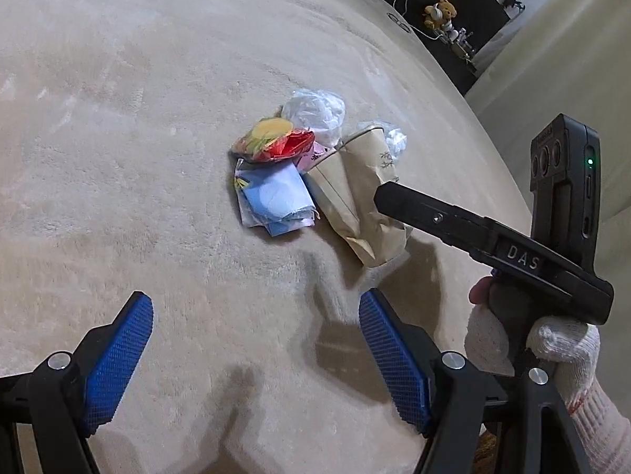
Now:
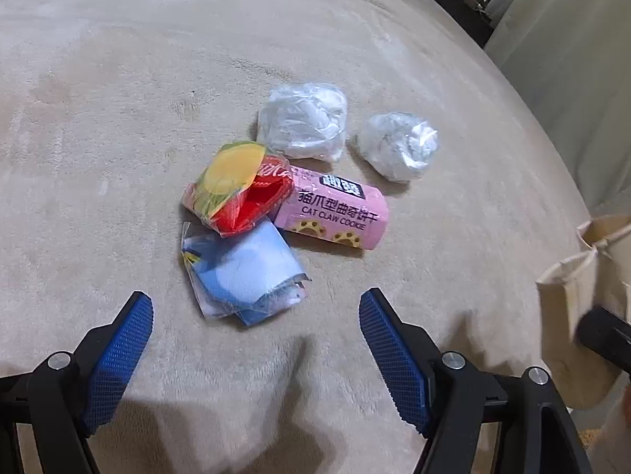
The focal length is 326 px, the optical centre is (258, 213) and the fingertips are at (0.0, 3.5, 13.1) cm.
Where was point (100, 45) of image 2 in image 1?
[170, 33]
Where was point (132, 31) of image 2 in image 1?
[192, 29]
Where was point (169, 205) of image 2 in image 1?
[220, 150]
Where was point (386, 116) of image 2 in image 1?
[370, 122]
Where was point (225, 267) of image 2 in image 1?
[267, 187]
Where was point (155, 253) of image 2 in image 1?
[210, 178]
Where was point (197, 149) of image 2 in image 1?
[239, 120]
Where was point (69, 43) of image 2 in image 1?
[147, 25]
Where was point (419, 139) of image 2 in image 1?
[393, 140]
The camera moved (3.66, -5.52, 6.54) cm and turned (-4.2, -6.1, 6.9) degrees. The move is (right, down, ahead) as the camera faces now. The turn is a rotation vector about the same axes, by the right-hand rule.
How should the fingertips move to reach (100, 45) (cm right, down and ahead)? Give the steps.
Same point in image 1: (170, 33)
Lens distortion: too large to triangulate
Depth by eye ≈ 18.4 cm
Right of the camera ≈ -10.9 cm
Down from the camera ≈ -11.6 cm
From the fingertips = (right, down, depth) - fingertips = (-10.9, -11.6, 18.4) - (0.0, 3.5, 13.1) = (-10.9, -15.1, 5.3) cm
Would the fingertips close on that exact spot? no
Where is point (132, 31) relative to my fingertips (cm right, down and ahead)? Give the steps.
Same point in image 1: (192, 29)
Lens distortion: too large to triangulate
Depth by eye ≈ 20.0 cm
Right of the camera ≈ -9.3 cm
Down from the camera ≈ -13.4 cm
From the fingertips = (right, down, depth) - fingertips = (-9.3, -13.4, 20.0) - (0.0, 3.5, 13.1) = (-9.3, -16.9, 6.9) cm
Would the fingertips close on that exact spot? no
